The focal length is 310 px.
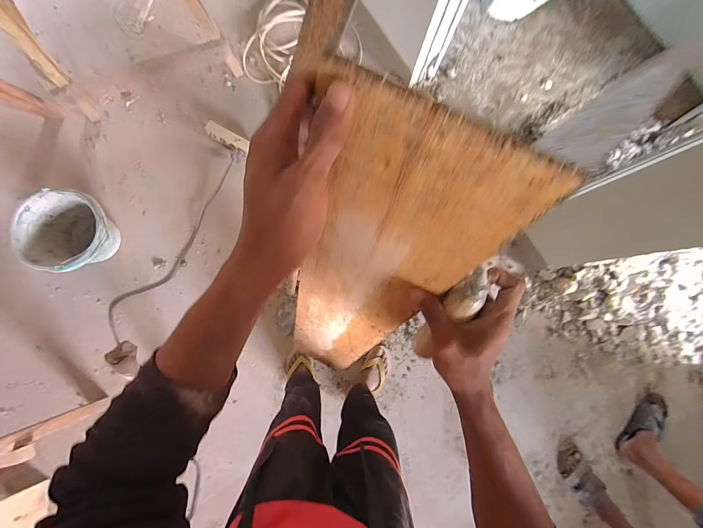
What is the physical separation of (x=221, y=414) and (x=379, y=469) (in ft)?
2.657

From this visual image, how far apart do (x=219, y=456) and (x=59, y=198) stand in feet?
3.554

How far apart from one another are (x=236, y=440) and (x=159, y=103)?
4.601 feet

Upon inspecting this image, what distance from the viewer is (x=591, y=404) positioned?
1.248 meters

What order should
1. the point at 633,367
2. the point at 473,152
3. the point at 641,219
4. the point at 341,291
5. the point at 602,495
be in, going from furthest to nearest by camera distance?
the point at 633,367 > the point at 602,495 > the point at 641,219 > the point at 341,291 > the point at 473,152

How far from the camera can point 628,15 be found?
1505 millimetres

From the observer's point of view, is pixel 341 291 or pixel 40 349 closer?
pixel 341 291

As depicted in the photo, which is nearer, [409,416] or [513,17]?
[409,416]

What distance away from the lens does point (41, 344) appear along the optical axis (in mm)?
1168

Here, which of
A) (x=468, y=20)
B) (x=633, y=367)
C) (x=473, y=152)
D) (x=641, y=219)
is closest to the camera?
(x=473, y=152)

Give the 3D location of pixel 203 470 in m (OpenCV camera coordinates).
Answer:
(-0.543, 0.759, 1.148)

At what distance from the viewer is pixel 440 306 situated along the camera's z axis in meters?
0.298

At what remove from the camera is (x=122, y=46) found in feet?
4.357

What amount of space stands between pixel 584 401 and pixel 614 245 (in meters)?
0.639

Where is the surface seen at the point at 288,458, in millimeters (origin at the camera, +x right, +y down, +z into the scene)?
(-119, 366, 590)

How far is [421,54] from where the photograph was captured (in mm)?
1155

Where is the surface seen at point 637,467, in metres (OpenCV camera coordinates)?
(1.091, 0.776, 1.194)

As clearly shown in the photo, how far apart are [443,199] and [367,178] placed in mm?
52

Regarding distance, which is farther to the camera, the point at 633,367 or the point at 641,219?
the point at 633,367

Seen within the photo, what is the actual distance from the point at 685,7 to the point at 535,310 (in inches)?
56.39

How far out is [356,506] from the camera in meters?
0.520

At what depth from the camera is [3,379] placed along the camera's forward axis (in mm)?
1146

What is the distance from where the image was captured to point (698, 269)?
1.302m
